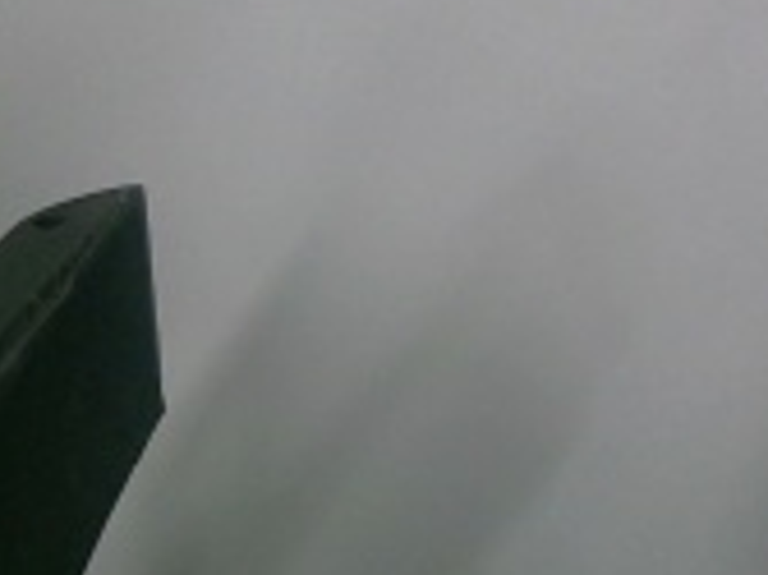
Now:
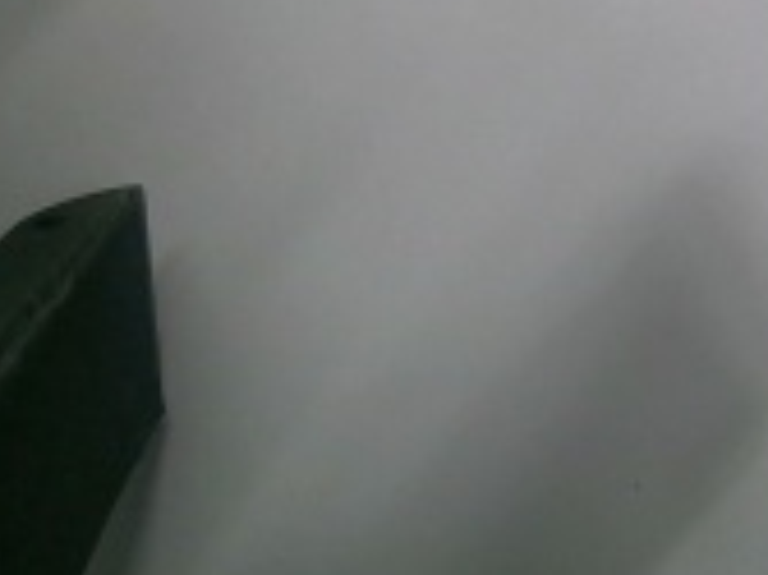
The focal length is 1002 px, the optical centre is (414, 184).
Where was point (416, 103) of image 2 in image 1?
out of view
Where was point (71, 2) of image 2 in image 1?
out of view
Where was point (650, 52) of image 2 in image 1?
out of view
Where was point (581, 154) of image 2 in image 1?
out of view
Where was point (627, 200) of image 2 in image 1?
out of view
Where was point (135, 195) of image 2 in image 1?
on the gripper
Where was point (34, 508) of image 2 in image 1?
on the gripper
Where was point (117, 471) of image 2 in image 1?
on the gripper
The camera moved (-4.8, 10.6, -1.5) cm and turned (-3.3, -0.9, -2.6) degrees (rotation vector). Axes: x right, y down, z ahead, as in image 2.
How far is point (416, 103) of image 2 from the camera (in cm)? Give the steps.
Same point in image 1: out of view, so can't triangulate
Estimated depth ≈ 12.0 cm
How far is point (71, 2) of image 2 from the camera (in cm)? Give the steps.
Same point in image 1: out of view, so can't triangulate
Estimated depth ≈ 11.8 cm
